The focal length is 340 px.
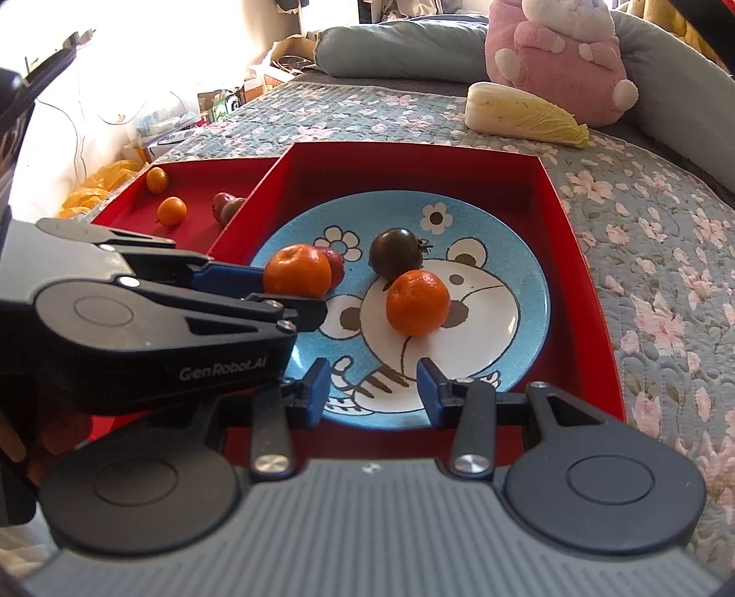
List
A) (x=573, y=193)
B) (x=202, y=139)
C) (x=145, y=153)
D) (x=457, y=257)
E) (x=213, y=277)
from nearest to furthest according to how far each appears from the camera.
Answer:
(x=213, y=277)
(x=457, y=257)
(x=573, y=193)
(x=202, y=139)
(x=145, y=153)

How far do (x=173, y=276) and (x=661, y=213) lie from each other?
0.503m

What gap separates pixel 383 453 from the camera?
16.7 centimetres

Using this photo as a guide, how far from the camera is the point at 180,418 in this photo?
7.3cm

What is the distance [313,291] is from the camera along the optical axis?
17.9 cm

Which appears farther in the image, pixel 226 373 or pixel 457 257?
pixel 457 257

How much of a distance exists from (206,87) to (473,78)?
4.109ft

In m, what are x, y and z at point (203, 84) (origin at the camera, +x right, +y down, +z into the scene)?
(-0.794, -0.933, 1.267)

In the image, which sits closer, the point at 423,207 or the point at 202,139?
the point at 423,207

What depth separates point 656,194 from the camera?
0.340m

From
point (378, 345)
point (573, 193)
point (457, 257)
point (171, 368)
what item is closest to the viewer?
point (171, 368)

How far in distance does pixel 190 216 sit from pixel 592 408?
383 mm

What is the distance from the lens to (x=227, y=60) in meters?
1.463

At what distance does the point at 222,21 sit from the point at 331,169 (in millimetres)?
1808

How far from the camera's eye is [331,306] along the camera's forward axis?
0.777 feet

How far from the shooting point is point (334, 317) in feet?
0.756

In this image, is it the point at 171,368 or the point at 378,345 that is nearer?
the point at 171,368

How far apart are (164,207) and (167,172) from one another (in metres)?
0.111

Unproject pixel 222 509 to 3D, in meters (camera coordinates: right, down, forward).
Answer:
(-0.024, 0.036, 0.042)

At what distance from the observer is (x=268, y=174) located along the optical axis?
260mm

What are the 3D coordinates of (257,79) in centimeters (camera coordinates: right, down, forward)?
(-57.6, -102.0, 142.2)

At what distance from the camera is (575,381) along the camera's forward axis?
0.535ft

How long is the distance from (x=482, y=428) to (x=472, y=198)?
0.872ft
